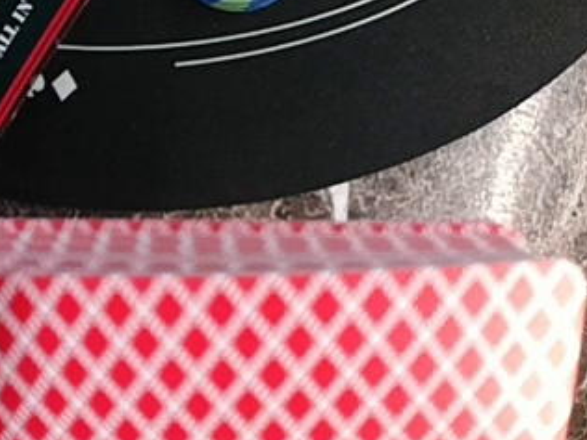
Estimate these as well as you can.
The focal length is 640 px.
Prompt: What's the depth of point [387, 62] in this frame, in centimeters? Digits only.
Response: 19

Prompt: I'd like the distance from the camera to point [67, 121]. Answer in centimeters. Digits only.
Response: 19

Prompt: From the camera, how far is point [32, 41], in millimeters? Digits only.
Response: 176

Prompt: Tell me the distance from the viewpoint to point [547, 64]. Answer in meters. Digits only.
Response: 0.19

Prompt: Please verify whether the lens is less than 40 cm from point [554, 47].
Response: yes

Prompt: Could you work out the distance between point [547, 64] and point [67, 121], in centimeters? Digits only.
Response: 15

